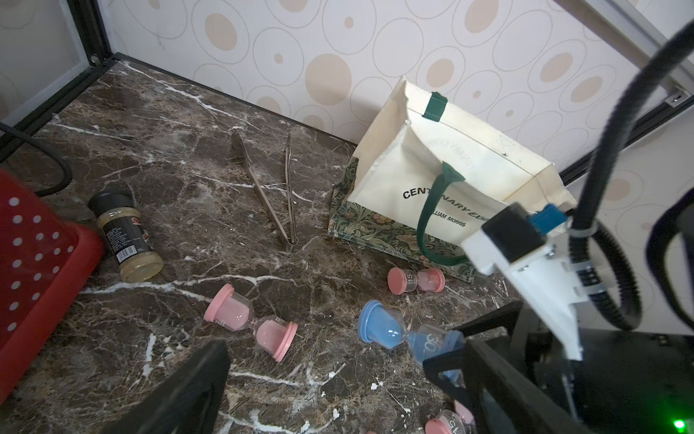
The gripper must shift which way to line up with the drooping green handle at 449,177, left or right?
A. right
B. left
A
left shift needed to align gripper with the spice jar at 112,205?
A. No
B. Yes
B
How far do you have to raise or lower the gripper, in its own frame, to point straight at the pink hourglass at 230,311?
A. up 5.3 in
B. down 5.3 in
B
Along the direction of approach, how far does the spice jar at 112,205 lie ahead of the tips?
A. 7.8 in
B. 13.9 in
A
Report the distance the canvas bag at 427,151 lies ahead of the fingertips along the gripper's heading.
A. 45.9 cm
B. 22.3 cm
B
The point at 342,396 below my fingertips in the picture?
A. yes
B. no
A
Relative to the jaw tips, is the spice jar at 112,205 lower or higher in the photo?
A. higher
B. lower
A
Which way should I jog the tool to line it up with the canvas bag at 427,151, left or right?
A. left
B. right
B
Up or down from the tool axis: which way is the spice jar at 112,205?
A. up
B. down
B
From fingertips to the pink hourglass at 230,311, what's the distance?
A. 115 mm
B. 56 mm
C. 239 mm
C
